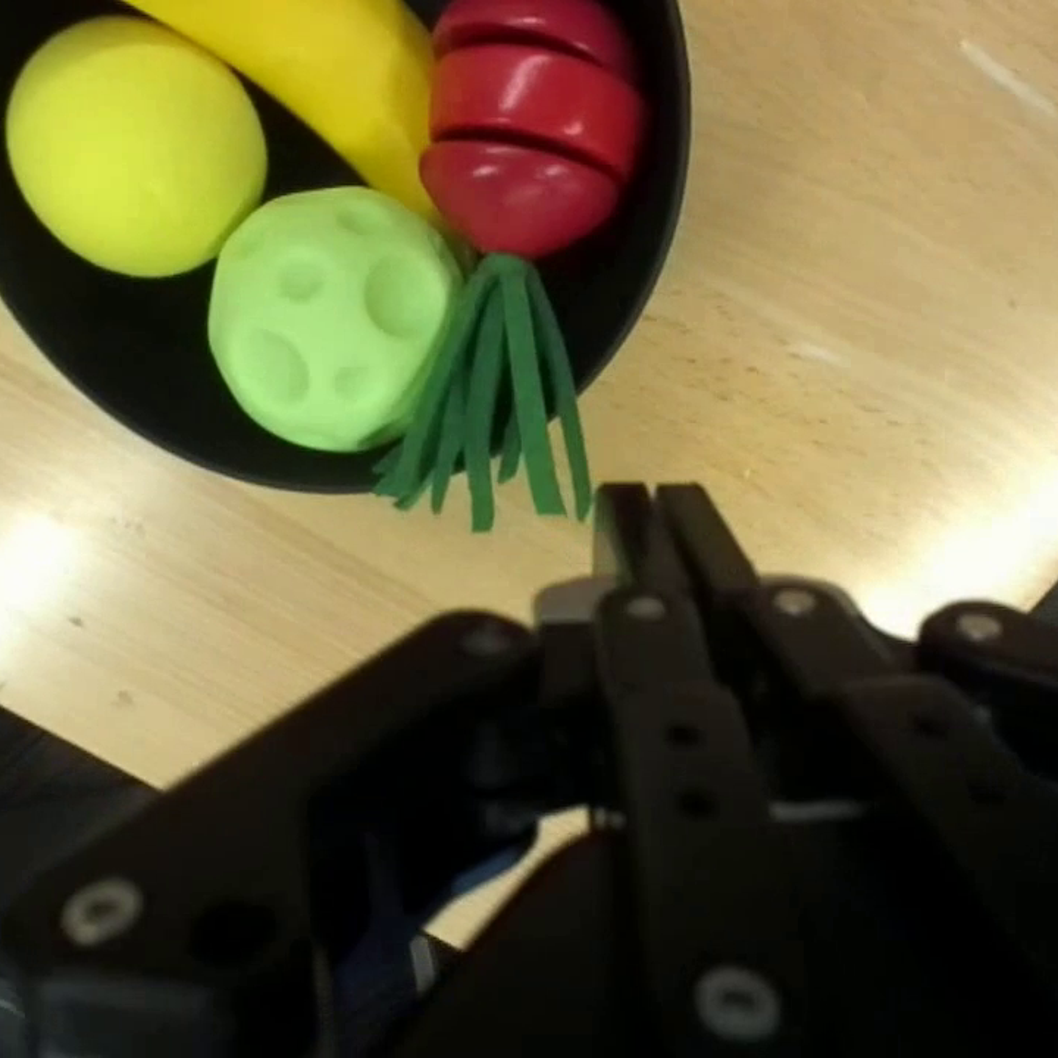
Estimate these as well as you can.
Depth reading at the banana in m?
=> Roughly 0.247 m from the viewpoint.
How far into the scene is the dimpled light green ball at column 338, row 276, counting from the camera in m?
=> It's roughly 0.242 m from the lens.
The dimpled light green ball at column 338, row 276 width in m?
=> I'd estimate 0.054 m.
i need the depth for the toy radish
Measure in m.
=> Roughly 0.239 m from the viewpoint.
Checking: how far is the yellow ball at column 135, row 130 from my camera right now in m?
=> 0.241 m, roughly.
